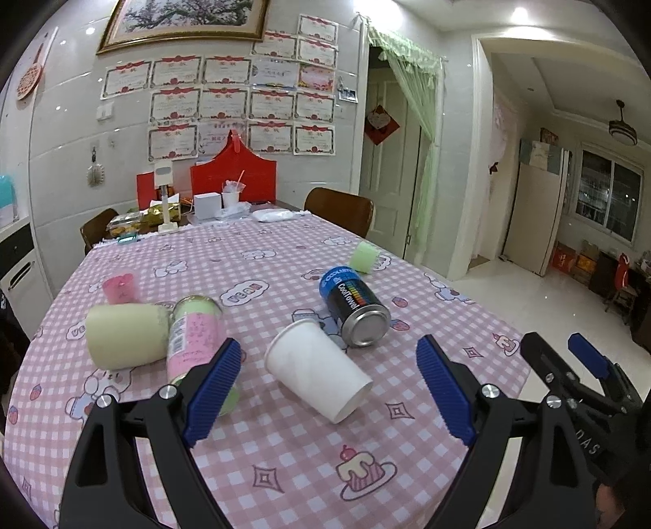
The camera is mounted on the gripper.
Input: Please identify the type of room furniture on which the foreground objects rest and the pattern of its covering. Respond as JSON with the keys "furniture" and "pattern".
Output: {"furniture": "table", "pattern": "checked, with cartoon-style illustrations"}
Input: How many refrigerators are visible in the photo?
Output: There is one refrigerator visible.
Input: If I'm looking through this camera, how far away is the pale yellow cup at (126, 336)? No need to be exact.
Output: 199 millimetres.
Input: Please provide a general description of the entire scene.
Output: The photo shows an indoor living space in which a covered table holds several cups and containers, with black gripper jaws bearing blue pads in the foreground. Behind the table, rows of certificate-like papers and a framed picture hang on a pale wall. To the right, a doorway with a green curtain and a wide opening lead to other areas, where a refrigerator and a window are visible.
